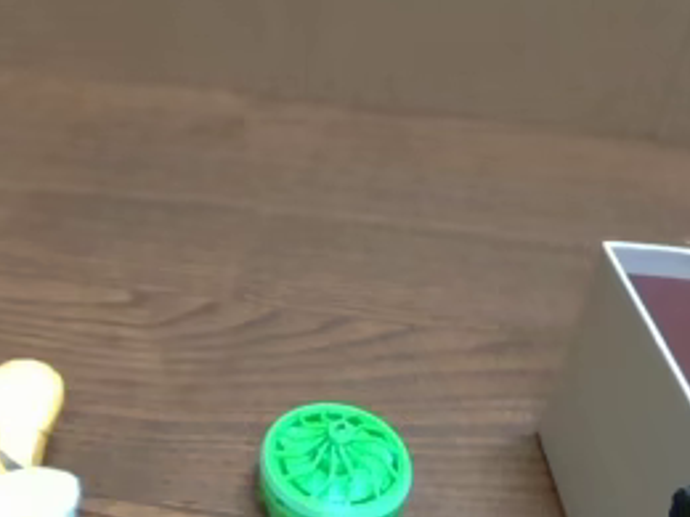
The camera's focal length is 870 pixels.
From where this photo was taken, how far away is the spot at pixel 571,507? 32.2 centimeters.
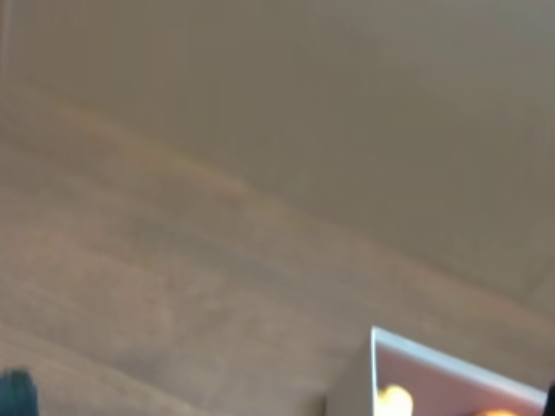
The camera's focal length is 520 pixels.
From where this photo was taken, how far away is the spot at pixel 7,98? 67.0 centimeters.
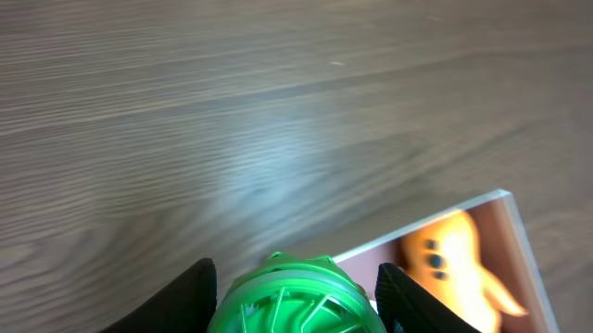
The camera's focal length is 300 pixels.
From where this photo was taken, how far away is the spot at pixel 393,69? 33.8 centimeters.
